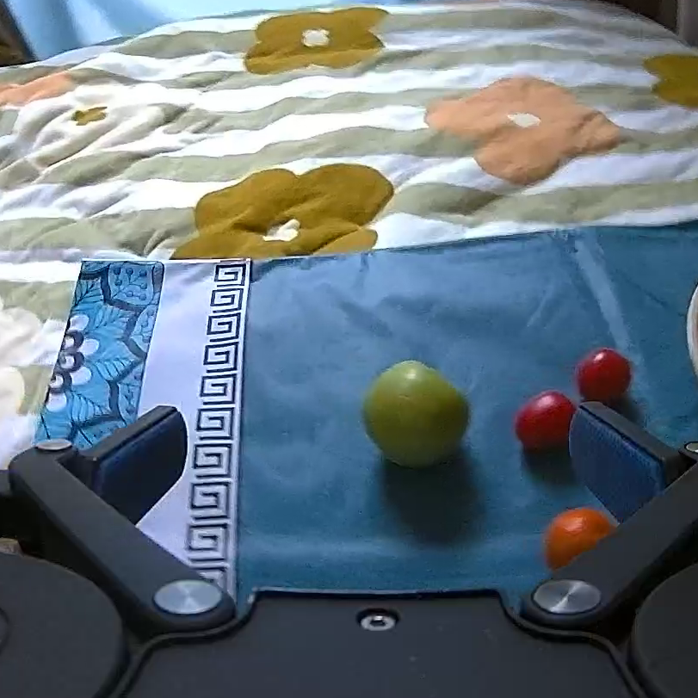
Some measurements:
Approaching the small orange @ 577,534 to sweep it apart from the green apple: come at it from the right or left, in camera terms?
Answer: left
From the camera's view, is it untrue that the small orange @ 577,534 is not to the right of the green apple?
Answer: yes
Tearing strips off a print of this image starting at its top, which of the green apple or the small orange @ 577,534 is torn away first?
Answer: the green apple
